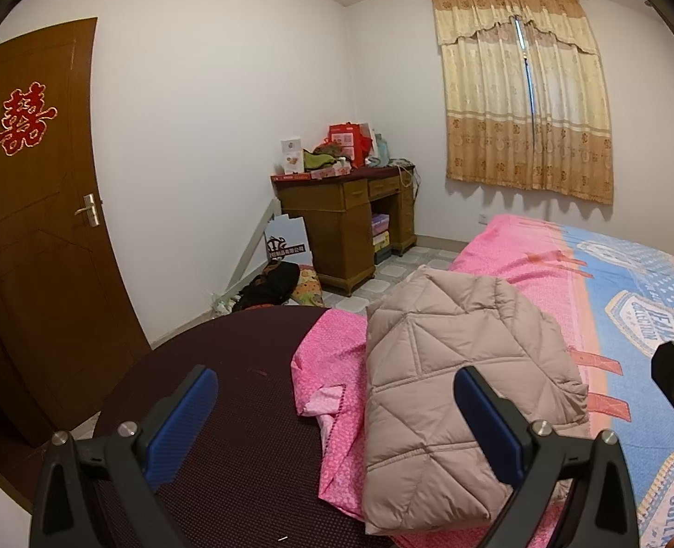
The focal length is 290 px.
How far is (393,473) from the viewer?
0.648 feet

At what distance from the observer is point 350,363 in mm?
431

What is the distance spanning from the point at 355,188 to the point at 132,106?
1.45m

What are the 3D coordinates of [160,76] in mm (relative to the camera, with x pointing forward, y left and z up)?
(1058, 980, 1126)

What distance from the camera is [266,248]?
1.97 m

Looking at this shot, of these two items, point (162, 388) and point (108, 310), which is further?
point (108, 310)

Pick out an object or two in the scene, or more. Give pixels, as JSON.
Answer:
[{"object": "red double-happiness character", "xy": [23, 119]}, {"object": "brown door", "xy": [30, 231]}]

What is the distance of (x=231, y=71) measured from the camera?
4.608ft

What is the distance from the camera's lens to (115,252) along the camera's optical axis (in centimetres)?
113.3

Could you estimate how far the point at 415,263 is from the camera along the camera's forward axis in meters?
2.27

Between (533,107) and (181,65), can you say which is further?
(533,107)

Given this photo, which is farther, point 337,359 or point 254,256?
point 254,256

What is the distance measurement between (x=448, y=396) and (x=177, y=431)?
0.23 m

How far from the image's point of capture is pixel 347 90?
7.508ft

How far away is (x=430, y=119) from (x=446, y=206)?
80.3cm

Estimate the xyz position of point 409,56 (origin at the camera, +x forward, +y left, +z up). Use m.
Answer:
(1.929, -0.656, 1.967)

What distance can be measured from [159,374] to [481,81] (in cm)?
259.2

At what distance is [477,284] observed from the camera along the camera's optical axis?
0.35 metres
